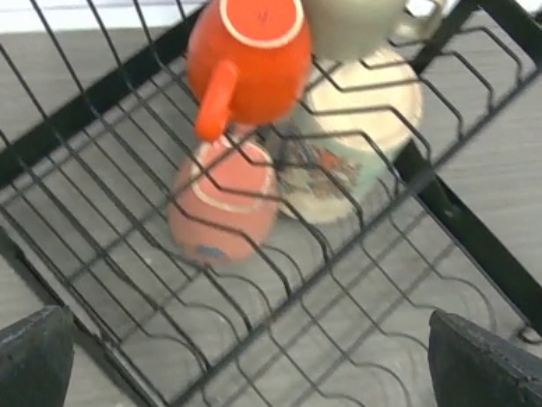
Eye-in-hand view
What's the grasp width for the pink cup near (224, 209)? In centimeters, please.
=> 7.0
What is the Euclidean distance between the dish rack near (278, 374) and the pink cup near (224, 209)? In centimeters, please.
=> 15.6
